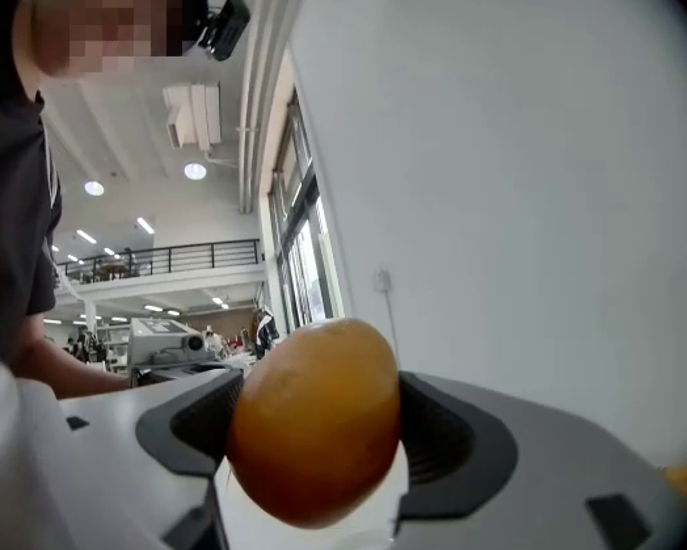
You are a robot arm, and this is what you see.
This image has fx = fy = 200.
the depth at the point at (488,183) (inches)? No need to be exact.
17 in
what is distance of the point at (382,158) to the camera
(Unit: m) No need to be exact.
0.75 m
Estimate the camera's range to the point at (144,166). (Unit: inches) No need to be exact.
131 in
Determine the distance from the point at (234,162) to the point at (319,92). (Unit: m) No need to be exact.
3.88 m
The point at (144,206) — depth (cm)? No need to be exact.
404 cm
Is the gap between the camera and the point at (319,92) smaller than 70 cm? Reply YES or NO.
NO
